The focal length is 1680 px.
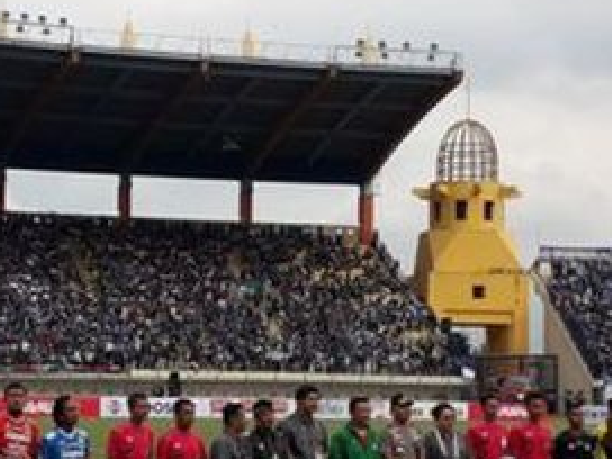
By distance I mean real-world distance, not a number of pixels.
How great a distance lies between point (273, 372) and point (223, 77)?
1074 cm

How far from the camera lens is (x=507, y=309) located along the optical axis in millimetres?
70767

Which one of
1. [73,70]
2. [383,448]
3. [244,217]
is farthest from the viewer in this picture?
[244,217]

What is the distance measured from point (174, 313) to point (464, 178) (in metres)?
15.6

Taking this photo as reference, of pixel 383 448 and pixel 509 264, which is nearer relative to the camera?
pixel 383 448

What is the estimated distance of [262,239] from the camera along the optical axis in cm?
7006

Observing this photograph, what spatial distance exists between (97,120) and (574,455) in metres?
44.9

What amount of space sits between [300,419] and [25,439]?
284 cm

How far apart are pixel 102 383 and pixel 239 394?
17.2 ft

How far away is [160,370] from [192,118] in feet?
31.6

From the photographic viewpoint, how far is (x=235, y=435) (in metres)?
16.4

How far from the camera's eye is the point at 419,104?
63.0m

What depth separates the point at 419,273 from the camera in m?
72.8

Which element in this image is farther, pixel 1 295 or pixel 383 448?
pixel 1 295

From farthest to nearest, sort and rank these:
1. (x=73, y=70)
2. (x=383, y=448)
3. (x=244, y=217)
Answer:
(x=244, y=217) > (x=73, y=70) > (x=383, y=448)

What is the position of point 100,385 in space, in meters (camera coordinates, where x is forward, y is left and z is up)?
(57.14, 7.04, -5.34)

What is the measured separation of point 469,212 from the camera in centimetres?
7139

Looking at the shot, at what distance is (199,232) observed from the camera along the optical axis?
228 ft

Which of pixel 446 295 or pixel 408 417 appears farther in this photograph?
pixel 446 295

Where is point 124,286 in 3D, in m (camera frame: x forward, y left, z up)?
(64.38, 6.96, -2.20)

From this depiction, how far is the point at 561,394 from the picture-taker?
2571 inches

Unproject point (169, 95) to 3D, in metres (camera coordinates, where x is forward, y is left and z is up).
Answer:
(60.45, 4.88, 4.79)

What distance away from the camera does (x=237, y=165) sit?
67.6 meters
